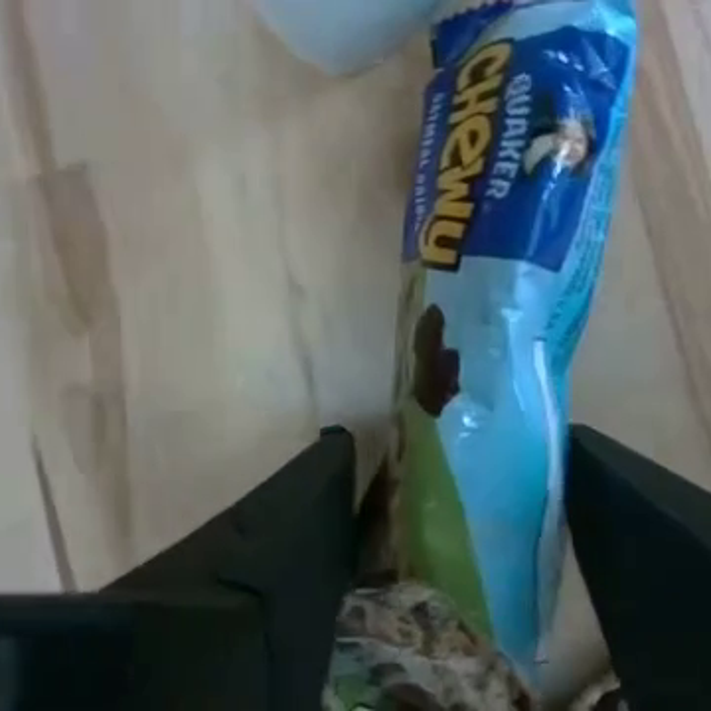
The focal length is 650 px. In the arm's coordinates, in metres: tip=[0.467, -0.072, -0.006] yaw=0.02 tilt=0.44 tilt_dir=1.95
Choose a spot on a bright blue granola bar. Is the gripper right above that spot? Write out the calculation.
Bright blue granola bar: pixel (504, 338)
Spot straight below the gripper: (473, 459)
Gap right in the image ≈ 0.006 m
Gap up in the image ≈ 0.019 m
Image right, in the arm's axes = (cos(yaw), sin(yaw)) = (cos(0.02), sin(0.02)) = (1.000, 0.020)
Image up, in the arm's axes = (-sin(yaw), cos(yaw)) = (-0.020, 1.000)
Move = gap right · image right + gap up · image up = 0.006 · (1.000, 0.020) + 0.019 · (-0.020, 1.000) = (0.006, 0.019) m
Target = tip + move = (0.467, -0.072) + (0.006, 0.019) = (0.473, -0.053) m
Length of the move = √(0.006² + 0.019²) = 0.01992 m
Lined up (within 0.02 m)? 0.01992 < 0.02, so yes
